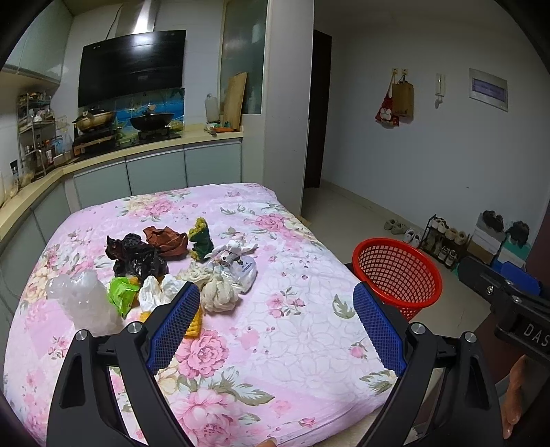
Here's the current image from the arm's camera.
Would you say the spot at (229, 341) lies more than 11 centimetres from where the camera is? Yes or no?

yes

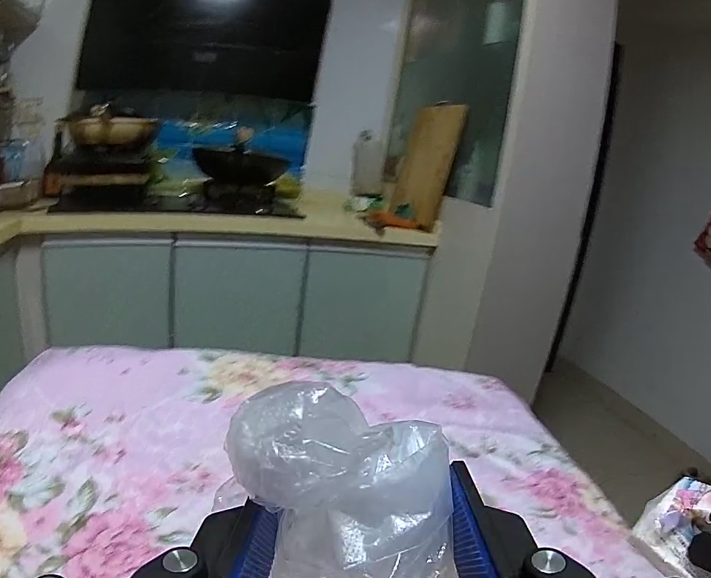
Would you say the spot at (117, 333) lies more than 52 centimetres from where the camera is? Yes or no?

yes

